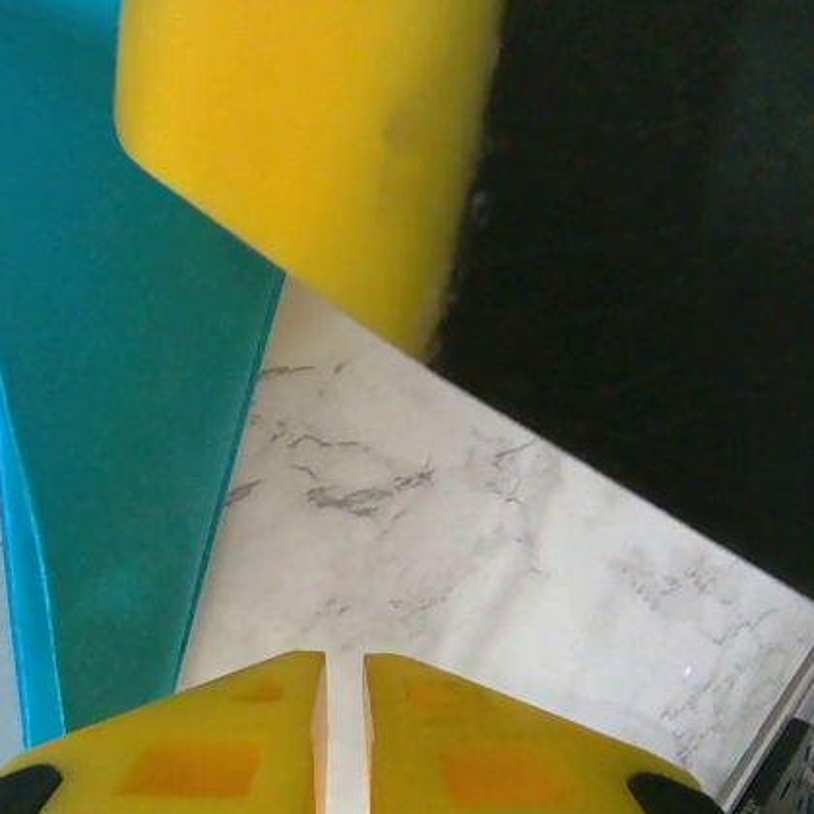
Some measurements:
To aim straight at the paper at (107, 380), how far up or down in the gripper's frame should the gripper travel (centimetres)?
up by 4 cm
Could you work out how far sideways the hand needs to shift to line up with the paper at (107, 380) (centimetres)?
left by 3 cm
